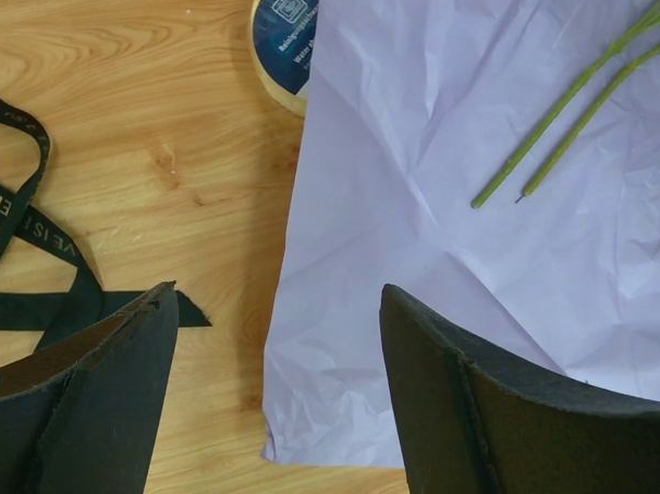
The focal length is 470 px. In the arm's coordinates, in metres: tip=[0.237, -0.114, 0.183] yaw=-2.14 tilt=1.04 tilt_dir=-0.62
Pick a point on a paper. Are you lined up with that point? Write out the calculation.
Paper: pixel (583, 273)
Where the gripper would land if it went straight down: (256, 300)
Error right in the image ≈ 0.242 m
Error up in the image ≈ 0.022 m
Image right, in the arm's axes = (cos(yaw), sin(yaw)) = (cos(-2.14), sin(-2.14)) = (-0.539, -0.842)
Image up, in the arm's axes = (-sin(yaw), cos(yaw)) = (0.842, -0.539)
Move = error right × image right + error up × image up = 0.242 × (-0.539, -0.842) + 0.022 × (0.842, -0.539) = (-0.112, -0.216) m
Goal = tip + move = (0.237, -0.114) + (-0.112, -0.216) = (0.125, -0.330) m
Distance to move = √((-0.112)² + (-0.216)²) = 0.243 m
Lined up (within 0.02 m)? 0.243 ≥ 0.02, so no
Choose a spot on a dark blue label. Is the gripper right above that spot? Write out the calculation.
Dark blue label: pixel (288, 9)
Where the gripper would land if it went straight down: (256, 300)
Error right in the image ≈ 0.015 m
Error up in the image ≈ 0.186 m
Image right, in the arm's axes = (cos(yaw), sin(yaw)) = (cos(-2.14), sin(-2.14)) = (-0.539, -0.842)
Image up, in the arm's axes = (-sin(yaw), cos(yaw)) = (0.842, -0.539)
Move = error right × image right + error up × image up = 0.015 × (-0.539, -0.842) + 0.186 × (0.842, -0.539) = (0.149, -0.113) m
Goal = tip + move = (0.237, -0.114) + (0.149, -0.113) = (0.386, -0.227) m
Distance to move = √(0.149² + (-0.113)²) = 0.187 m
Lined up (within 0.02 m)? 0.187 ≥ 0.02, so no
